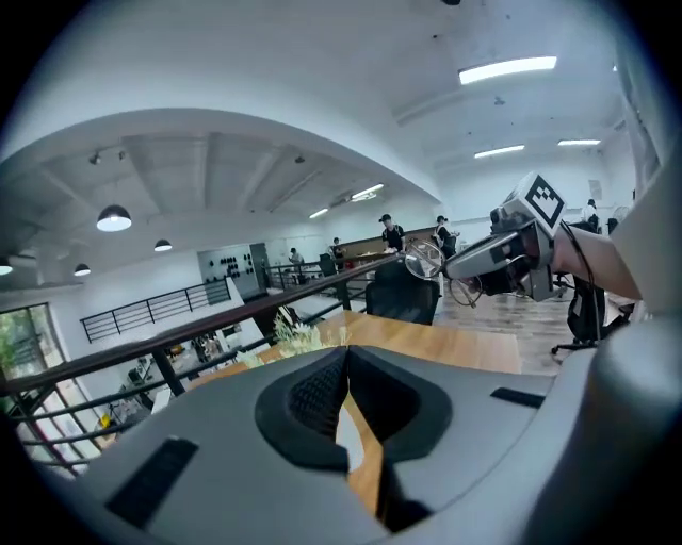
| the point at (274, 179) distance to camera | 4.20 m |
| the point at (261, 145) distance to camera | 2.66 m |
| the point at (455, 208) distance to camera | 4.26 m |
